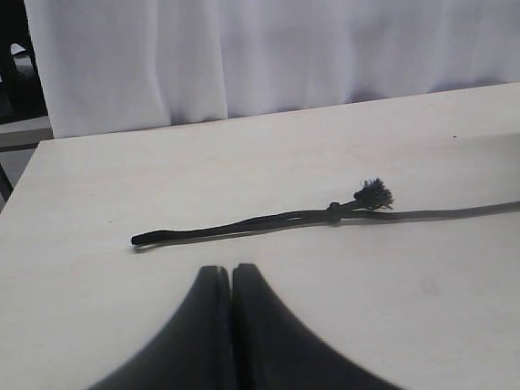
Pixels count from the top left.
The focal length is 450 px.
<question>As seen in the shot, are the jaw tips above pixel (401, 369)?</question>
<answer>yes</answer>
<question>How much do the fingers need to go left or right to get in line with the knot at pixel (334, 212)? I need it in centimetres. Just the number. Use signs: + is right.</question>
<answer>10.7</answer>
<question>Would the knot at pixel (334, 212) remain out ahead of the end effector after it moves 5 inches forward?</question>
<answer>yes</answer>
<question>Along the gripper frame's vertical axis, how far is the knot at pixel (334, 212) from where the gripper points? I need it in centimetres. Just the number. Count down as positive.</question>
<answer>10.1</answer>
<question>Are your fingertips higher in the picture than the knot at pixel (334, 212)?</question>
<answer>no</answer>
